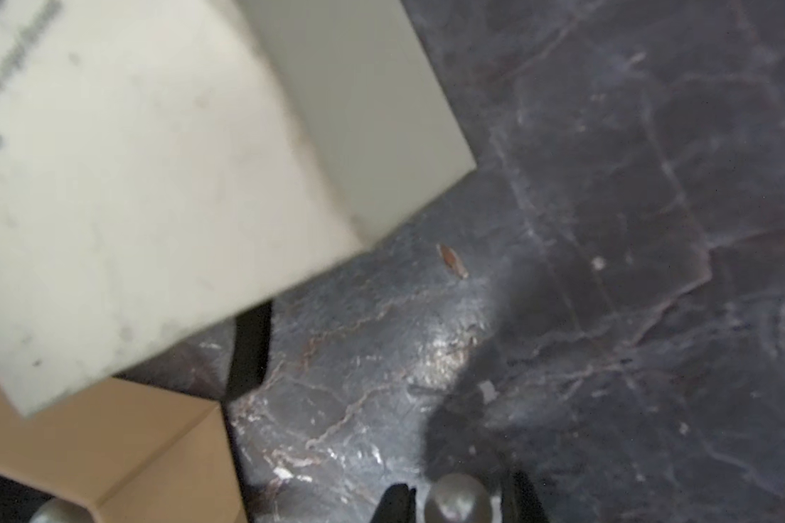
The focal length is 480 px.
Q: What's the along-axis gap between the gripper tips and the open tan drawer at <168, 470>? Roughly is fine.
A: 1cm.
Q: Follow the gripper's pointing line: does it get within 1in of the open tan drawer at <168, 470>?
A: No.
